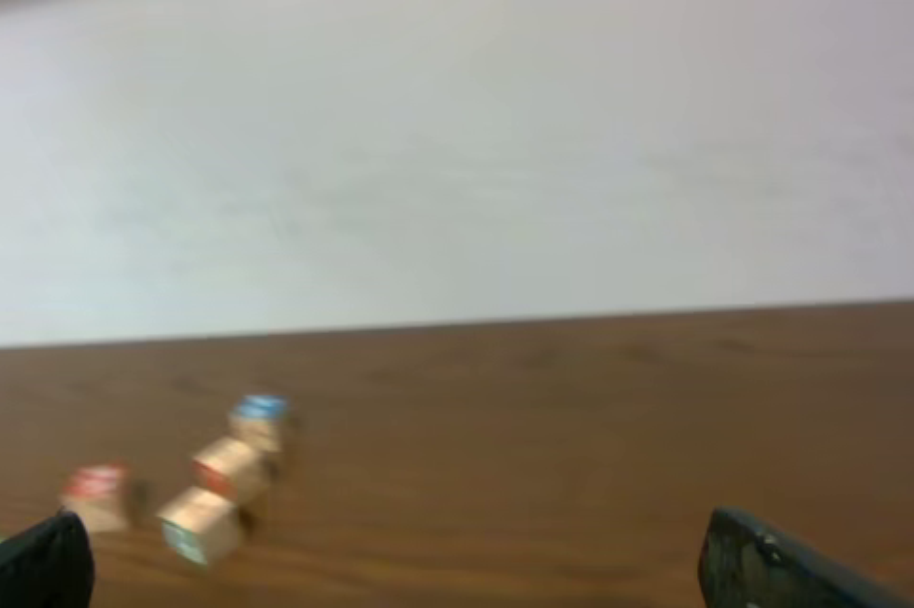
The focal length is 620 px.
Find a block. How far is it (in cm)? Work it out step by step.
Position in the image: (202, 525)
Opposite edges: (173, 546), (233, 503)
Span in pixels = √((233 − 173)² + (546 − 503)²) = 74 px
Actual span ≈ 4.4 cm
Distance = focal length × actual span / span in pixels = 620 × 4.4 / 74 = 36.9 cm
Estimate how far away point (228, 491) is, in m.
0.403
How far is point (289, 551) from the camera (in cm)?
36.7
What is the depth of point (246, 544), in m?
0.377
